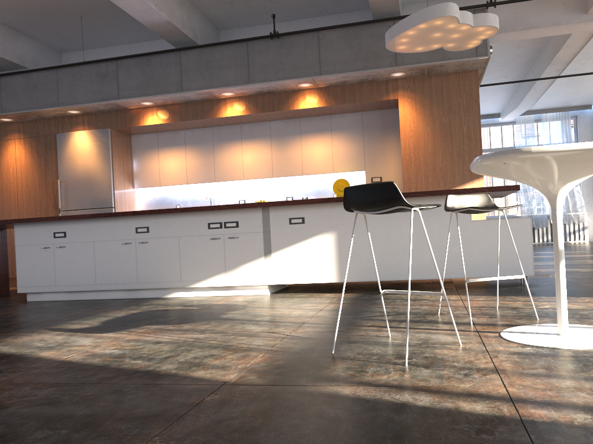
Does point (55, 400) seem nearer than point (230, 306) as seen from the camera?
Yes

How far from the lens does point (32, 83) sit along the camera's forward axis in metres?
7.77

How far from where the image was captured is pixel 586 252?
31.5 ft

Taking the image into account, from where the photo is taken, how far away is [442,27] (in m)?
5.24

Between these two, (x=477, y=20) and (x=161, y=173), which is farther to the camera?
(x=161, y=173)

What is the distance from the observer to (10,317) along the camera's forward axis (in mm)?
4646

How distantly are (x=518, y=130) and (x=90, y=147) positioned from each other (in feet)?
39.8

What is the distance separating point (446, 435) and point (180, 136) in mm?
7717

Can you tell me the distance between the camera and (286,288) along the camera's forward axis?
232 inches

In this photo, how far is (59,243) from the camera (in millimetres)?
5832

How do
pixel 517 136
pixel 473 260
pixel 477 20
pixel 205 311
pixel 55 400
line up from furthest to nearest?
pixel 517 136, pixel 477 20, pixel 473 260, pixel 205 311, pixel 55 400

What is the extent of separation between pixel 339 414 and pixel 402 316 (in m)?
1.93

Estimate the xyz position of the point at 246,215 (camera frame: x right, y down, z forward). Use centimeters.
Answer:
(-75, -18, 537)

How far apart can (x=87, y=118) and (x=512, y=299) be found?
22.9ft

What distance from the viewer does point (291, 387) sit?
2015mm

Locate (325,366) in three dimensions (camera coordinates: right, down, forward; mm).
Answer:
(31, 602, 2306)

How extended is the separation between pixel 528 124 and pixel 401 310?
43.8ft

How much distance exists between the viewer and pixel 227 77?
7.12 meters

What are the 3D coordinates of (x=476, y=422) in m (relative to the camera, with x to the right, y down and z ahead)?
(0.48, 0.58, 1.55)

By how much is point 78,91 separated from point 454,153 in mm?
5545

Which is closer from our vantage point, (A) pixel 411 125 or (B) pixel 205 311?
(B) pixel 205 311

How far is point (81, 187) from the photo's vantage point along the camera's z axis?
8086mm

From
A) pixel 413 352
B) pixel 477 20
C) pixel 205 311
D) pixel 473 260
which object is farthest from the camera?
pixel 477 20
